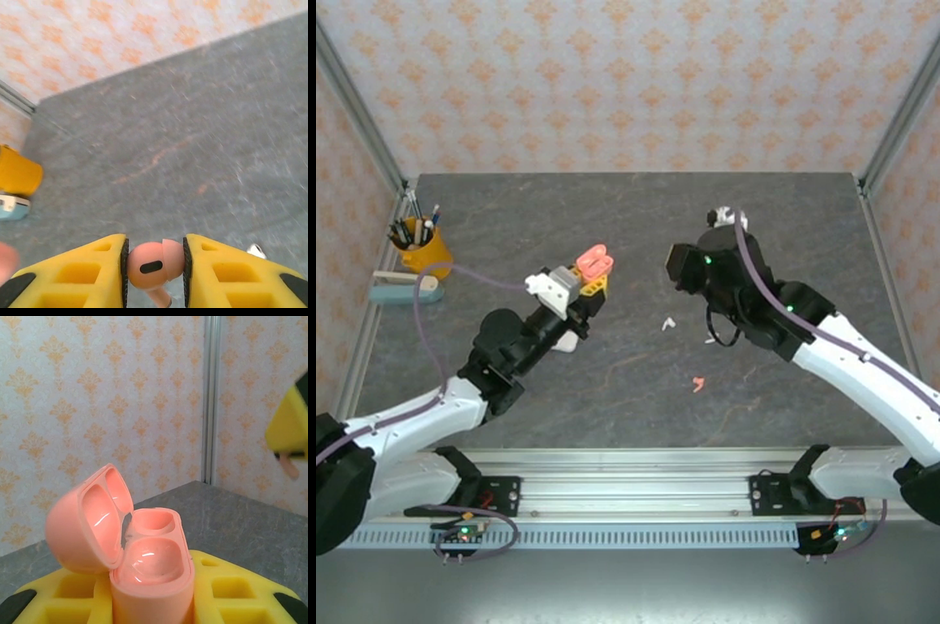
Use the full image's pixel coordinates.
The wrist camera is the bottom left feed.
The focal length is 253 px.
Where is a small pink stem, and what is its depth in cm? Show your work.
Pixel: (291, 467)
Edge pixels: (280, 454), (296, 479)
Size in the image = √((296 − 280)² + (479 − 454)²) = 30 px
Physical size ≈ 1.9 cm
Depth = focal length × physical size / size in the image = 253 × 1.9 / 30 = 16.0 cm
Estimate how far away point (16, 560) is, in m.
0.515
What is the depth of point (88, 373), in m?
0.568
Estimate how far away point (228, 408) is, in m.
0.805
